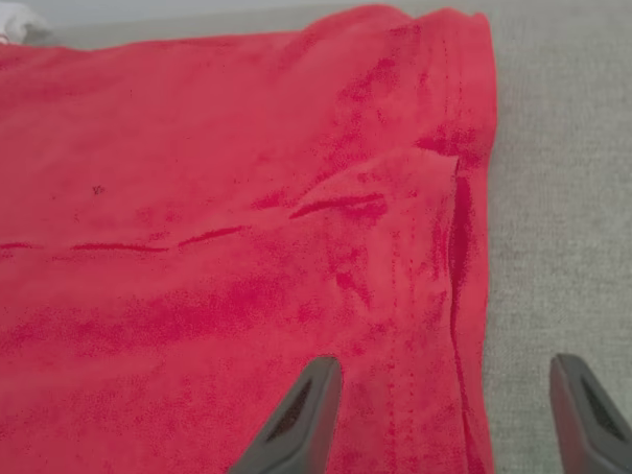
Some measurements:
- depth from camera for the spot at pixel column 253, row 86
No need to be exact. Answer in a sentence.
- The distance between the lens and the spot at pixel column 253, row 86 is 24 cm.
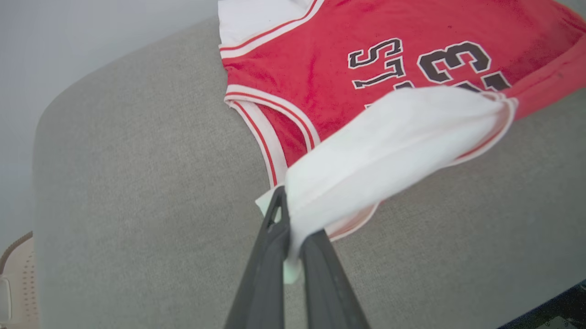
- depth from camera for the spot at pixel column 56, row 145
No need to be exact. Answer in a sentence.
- The distance between the lens and the spot at pixel column 56, row 145 is 32 cm.
